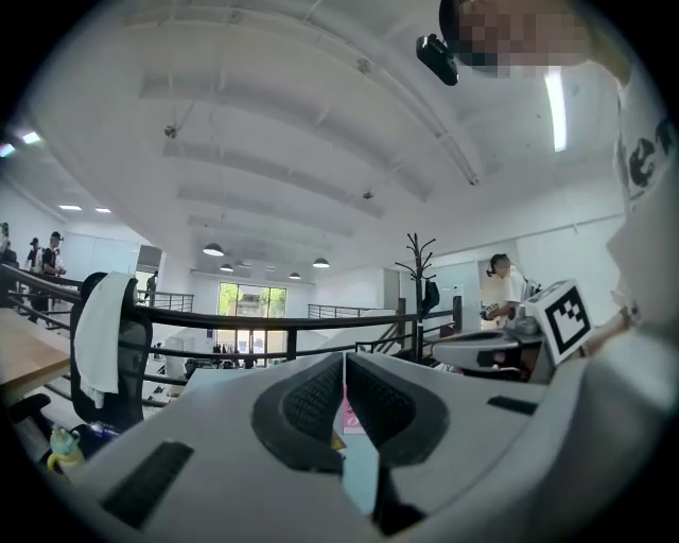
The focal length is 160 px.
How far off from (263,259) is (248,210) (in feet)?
10.225

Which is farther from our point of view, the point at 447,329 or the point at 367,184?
the point at 367,184

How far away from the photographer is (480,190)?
245.1 centimetres

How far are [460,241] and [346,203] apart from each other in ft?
9.386

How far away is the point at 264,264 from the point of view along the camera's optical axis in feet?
22.219

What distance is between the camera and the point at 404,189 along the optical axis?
10.240 ft

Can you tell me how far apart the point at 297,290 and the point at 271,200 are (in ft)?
13.476

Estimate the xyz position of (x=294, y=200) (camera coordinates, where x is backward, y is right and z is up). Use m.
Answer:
(-4.042, -1.261, 1.927)

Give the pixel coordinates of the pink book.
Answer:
(347,417)

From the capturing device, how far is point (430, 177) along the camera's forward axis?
2915mm

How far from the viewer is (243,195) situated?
11.989 feet

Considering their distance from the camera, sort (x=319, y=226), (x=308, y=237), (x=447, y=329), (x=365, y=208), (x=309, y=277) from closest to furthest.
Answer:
(x=447, y=329), (x=365, y=208), (x=319, y=226), (x=308, y=237), (x=309, y=277)

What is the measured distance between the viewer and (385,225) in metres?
4.532

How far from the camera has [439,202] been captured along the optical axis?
3.232 metres

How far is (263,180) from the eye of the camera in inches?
127.97

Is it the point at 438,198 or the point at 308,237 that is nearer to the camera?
the point at 438,198

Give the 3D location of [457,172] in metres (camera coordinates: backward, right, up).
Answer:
(-2.531, 2.412, 2.050)

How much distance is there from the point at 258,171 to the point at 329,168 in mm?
1544
